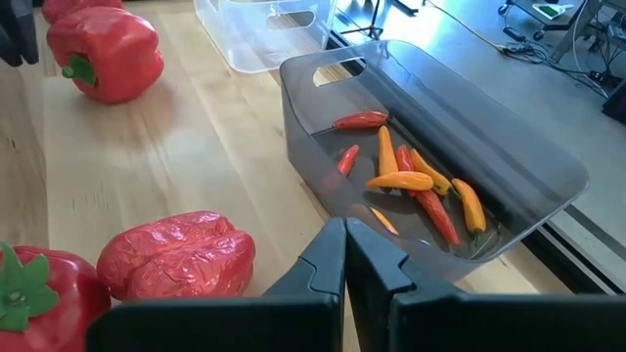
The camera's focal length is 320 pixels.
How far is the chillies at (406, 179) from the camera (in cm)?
25.5
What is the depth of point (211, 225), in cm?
18.3
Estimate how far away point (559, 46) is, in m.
2.51
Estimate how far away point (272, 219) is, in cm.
24.5
